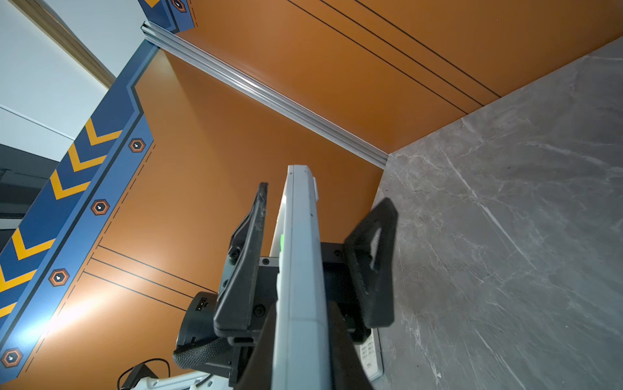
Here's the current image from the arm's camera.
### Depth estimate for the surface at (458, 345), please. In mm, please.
335 mm

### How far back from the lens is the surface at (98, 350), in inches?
23.5 in

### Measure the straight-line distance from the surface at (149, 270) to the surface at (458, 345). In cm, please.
75.8 cm

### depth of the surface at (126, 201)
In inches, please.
25.8 in

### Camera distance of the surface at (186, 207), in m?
0.690 m

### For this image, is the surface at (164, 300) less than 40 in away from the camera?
Yes

